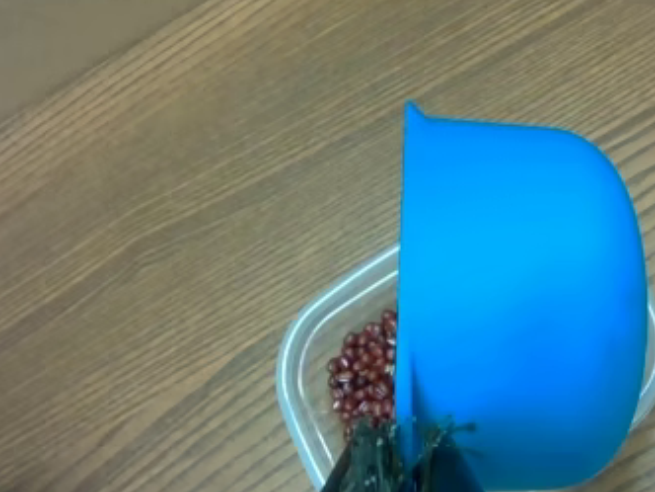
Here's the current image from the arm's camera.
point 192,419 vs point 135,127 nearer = point 192,419
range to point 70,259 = 439 millimeters
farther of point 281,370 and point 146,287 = point 146,287
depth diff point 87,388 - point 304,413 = 116 millimeters
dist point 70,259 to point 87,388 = 87 millimeters
